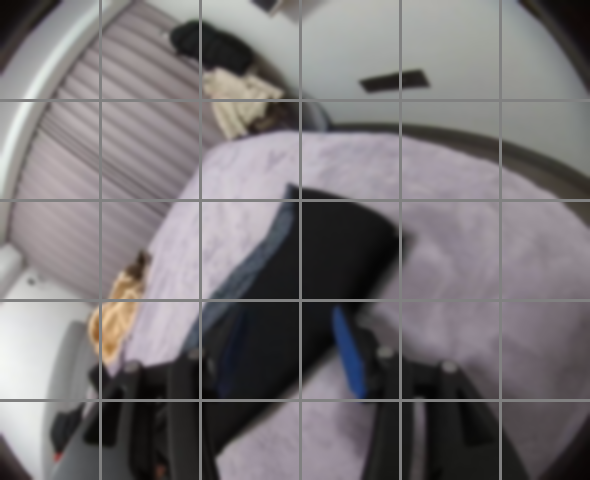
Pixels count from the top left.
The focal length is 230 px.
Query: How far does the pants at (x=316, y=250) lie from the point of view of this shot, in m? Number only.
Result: 0.17
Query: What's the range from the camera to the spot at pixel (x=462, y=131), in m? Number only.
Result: 0.66
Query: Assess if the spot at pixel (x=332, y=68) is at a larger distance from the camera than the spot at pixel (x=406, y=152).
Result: Yes.
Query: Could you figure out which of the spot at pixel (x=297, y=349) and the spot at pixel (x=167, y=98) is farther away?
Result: spot at pixel (x=167, y=98)
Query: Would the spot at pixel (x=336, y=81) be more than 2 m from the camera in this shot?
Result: No.
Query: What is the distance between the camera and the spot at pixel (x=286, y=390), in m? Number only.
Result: 0.14
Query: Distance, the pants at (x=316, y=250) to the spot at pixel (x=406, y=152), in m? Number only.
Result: 0.12
